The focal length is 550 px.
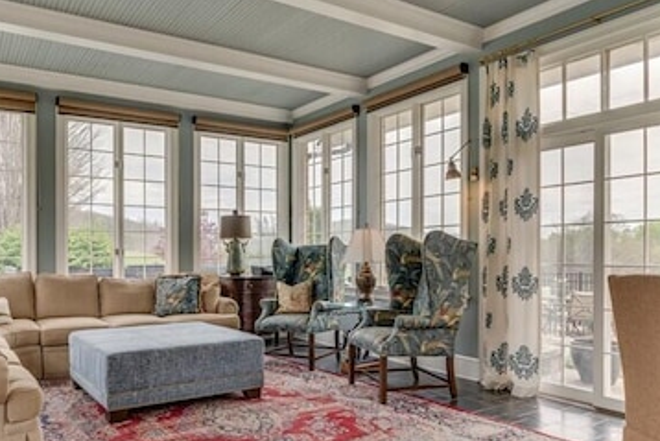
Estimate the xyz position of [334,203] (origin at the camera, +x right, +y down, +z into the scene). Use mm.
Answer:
(33, -173, 6319)

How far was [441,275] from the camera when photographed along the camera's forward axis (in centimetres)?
399

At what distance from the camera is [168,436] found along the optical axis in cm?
298

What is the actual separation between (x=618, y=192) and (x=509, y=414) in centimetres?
164

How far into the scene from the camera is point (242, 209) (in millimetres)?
6602

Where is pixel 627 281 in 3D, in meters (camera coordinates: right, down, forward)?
(1.12, 0.24, 2.15)

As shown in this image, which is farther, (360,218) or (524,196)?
(360,218)

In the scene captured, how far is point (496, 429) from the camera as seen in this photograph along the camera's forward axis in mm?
3269

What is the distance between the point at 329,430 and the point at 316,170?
398 centimetres

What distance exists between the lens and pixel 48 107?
17.7 feet

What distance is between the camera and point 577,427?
3.38 meters

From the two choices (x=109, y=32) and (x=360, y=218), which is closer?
(x=109, y=32)

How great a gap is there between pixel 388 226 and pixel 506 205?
1494mm

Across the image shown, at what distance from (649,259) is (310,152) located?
4050 millimetres

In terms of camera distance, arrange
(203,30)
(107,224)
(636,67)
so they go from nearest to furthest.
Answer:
(636,67), (203,30), (107,224)

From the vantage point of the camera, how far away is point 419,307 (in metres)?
4.24

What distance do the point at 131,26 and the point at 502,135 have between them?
3035 millimetres

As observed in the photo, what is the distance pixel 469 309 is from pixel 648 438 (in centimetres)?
254

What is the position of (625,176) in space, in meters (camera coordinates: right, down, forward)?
(1.93, -0.27, 3.80)

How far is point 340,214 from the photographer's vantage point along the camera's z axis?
623 centimetres

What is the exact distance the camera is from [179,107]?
622 centimetres

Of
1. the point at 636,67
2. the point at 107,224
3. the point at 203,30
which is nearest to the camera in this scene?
the point at 636,67
